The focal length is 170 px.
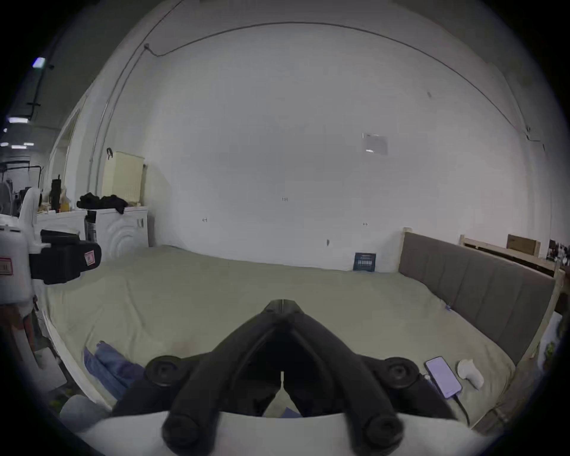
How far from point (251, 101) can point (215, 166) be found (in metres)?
0.637

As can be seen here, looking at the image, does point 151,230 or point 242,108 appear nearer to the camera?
point 242,108

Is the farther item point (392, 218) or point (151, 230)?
point (151, 230)

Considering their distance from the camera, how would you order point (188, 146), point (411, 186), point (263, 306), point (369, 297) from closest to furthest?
point (263, 306) < point (369, 297) < point (411, 186) < point (188, 146)

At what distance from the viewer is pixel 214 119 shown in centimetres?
118.0

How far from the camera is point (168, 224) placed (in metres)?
1.316

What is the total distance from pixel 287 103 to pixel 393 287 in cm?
149.7

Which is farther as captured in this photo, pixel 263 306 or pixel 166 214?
pixel 166 214

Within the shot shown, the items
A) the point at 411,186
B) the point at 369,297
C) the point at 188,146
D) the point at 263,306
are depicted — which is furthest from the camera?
the point at 188,146

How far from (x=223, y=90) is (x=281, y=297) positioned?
171.6 cm

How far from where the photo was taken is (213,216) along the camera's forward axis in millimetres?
1262

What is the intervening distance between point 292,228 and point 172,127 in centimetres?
152.9

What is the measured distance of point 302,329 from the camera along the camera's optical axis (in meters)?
0.073

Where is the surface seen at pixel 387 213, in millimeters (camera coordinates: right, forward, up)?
(780, 1132, 110)

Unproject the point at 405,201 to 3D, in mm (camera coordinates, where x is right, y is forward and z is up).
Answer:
(956, 1104, 210)

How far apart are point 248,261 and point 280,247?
27.7 centimetres

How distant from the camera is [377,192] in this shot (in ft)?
3.694

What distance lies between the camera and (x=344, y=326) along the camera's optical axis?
0.515 meters

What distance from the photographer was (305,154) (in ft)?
3.771

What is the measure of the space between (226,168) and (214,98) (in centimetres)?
75.4

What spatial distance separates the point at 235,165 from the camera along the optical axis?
1206 millimetres

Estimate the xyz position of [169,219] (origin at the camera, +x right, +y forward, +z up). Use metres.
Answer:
(-1.062, 1.310, 0.083)

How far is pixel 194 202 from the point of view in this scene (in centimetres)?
126.8
